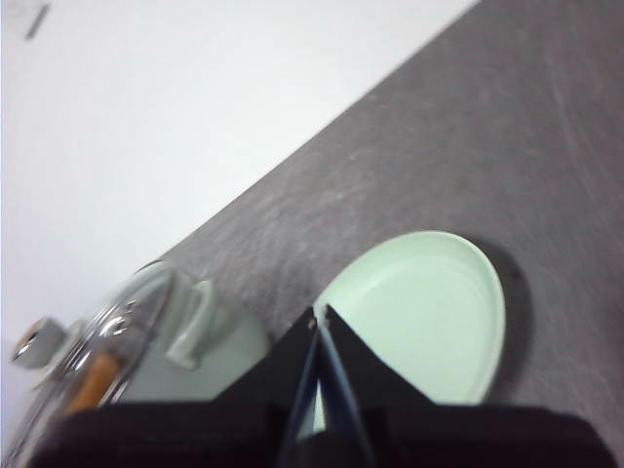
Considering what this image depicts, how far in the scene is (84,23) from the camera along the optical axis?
2.473ft

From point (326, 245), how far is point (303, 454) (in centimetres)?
46.4

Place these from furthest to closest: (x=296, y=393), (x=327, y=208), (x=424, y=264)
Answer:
(x=327, y=208)
(x=424, y=264)
(x=296, y=393)

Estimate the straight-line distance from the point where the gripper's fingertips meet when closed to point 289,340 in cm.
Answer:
3.0

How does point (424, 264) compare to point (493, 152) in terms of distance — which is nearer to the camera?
point (424, 264)

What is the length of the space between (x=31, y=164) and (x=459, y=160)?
90.7 cm

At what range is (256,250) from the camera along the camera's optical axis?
68.4cm

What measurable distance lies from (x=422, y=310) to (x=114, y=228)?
902 millimetres

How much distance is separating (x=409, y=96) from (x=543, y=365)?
46.7 centimetres

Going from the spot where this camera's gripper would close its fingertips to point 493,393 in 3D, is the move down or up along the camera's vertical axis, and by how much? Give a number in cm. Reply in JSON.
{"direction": "down", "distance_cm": 7.0}

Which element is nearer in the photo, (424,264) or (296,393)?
(296,393)

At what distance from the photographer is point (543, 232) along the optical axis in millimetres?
312

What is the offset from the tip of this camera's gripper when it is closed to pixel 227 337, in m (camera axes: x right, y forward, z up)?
(-0.078, 0.237, -0.063)

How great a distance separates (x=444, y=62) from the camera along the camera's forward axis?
0.620 metres

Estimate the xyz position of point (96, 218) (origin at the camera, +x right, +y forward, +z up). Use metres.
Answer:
(-0.518, 1.023, 0.032)

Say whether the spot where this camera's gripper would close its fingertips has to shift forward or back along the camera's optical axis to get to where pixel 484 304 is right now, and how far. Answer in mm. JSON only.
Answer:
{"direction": "forward", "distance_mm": 168}

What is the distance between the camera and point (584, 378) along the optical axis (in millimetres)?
234

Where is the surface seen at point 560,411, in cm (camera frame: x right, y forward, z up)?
(12.6, 23.2, -9.4)

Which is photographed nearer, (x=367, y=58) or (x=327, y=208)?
(x=327, y=208)

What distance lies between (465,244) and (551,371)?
104mm

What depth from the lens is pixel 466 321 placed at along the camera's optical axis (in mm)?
306

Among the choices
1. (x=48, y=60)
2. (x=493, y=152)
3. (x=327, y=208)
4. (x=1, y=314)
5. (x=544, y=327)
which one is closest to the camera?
(x=544, y=327)

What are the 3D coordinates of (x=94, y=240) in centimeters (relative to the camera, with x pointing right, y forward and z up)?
(-54.6, 107.0, -1.8)

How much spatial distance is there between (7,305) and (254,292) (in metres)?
1.068

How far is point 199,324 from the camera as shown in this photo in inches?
13.21

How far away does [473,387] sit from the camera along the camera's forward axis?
0.270 m

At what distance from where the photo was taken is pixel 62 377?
0.386 metres
